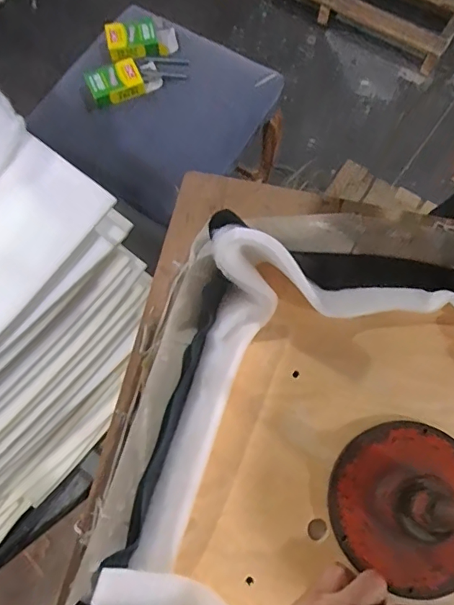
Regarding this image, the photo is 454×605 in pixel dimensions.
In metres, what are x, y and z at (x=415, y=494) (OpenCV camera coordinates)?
(0.158, 0.160, 0.406)

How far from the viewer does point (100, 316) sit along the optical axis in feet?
2.996

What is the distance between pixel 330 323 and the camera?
50.8cm

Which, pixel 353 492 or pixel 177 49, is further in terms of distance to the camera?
pixel 177 49

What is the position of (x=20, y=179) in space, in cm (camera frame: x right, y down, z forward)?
(-28.9, -17.2, 67.9)

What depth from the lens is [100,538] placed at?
42.6 centimetres

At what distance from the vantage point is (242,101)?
1.107m

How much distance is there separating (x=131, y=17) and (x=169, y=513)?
106.2 cm

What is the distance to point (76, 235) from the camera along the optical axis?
0.687 metres

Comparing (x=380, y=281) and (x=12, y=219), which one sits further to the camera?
(x=12, y=219)

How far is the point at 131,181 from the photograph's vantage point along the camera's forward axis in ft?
3.472

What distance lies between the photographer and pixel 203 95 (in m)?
1.097

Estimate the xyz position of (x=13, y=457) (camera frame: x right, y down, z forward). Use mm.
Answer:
(-453, 330, 1033)

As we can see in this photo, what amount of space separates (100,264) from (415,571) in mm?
601

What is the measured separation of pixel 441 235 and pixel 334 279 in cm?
12.0

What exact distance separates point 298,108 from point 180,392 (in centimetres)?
176.6

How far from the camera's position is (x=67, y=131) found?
1.050 m

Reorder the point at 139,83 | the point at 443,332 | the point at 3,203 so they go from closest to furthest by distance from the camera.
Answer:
the point at 443,332
the point at 3,203
the point at 139,83

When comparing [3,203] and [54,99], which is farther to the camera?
[54,99]

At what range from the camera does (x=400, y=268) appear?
0.520 meters

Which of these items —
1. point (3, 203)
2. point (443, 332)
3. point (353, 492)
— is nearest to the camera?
point (353, 492)

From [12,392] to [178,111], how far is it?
0.686 metres

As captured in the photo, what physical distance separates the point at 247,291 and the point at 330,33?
1.899 meters
